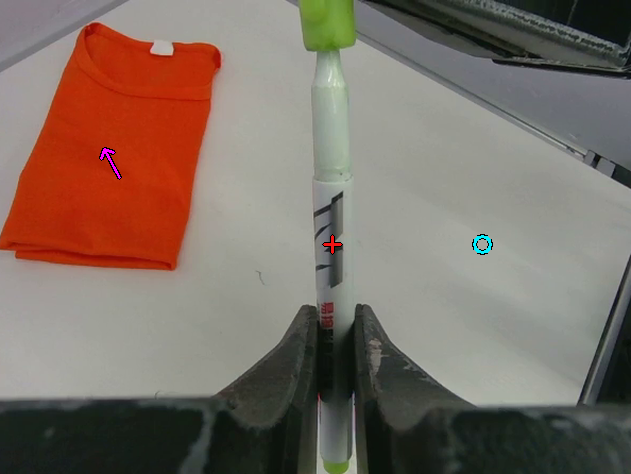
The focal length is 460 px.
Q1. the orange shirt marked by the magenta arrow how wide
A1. roughly 0.154 m

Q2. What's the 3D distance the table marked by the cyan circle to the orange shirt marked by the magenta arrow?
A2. Just about 0.401 m.

